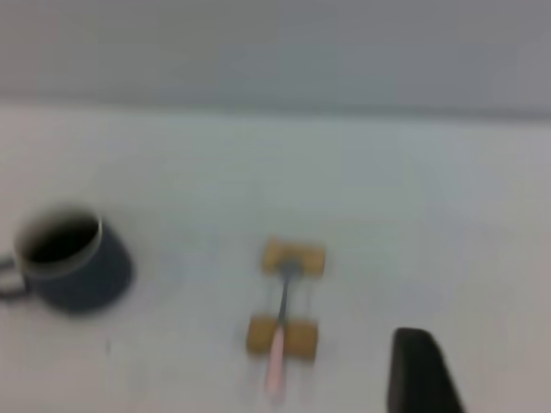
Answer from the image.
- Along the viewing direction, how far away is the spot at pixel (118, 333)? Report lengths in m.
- 0.52 m.
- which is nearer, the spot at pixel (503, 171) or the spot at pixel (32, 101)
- The spot at pixel (503, 171).
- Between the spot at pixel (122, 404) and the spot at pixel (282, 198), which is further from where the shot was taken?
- The spot at pixel (282, 198).
